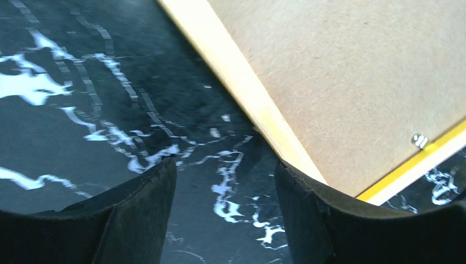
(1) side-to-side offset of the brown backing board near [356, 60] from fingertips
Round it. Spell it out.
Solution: Right by eight centimetres.
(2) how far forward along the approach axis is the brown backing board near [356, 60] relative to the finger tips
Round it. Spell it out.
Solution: Five centimetres.
